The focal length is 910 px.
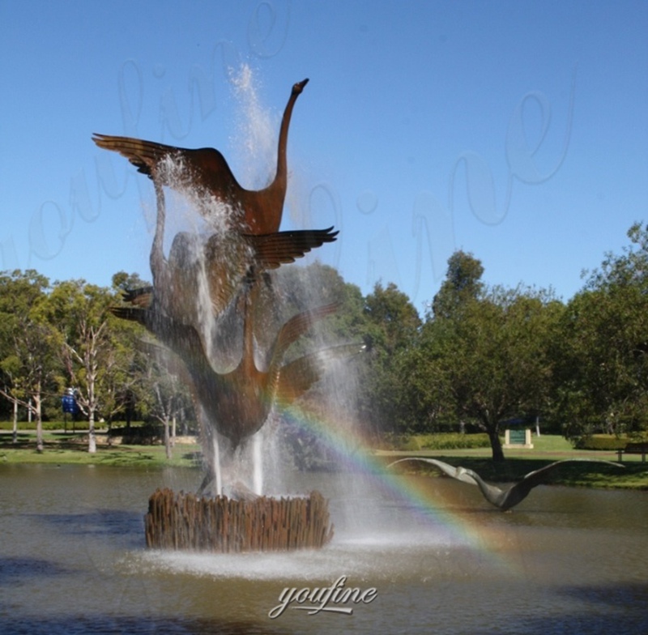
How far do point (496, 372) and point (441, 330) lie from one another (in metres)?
7.14

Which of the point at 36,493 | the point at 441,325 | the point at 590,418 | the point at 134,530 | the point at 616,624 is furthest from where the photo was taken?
the point at 441,325

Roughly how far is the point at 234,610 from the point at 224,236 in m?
7.35

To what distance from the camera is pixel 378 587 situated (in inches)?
494

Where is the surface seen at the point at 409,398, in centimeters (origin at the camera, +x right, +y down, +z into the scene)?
(388, 369, 4147)

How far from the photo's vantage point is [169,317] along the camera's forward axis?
52.2ft

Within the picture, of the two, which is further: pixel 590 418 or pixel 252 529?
pixel 590 418

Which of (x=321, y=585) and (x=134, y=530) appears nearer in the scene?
(x=321, y=585)

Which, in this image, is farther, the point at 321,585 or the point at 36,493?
the point at 36,493

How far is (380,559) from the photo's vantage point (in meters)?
15.0

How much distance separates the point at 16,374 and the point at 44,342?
3978mm

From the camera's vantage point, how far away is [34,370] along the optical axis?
171 feet

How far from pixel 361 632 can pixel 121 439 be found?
171 ft

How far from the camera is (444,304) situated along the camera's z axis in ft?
251

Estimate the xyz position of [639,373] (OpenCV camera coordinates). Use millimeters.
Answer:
(10782, 1924, 31250)

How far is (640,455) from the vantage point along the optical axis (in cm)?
4269

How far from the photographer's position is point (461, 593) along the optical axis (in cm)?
1227

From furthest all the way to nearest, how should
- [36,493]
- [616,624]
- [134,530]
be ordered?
1. [36,493]
2. [134,530]
3. [616,624]

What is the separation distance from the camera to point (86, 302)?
48.3 m

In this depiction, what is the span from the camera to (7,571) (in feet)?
45.1

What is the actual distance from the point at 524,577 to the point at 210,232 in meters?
8.19

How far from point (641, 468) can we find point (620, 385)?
475 cm

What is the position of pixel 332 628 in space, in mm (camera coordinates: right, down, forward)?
(96, 3499, 10273)
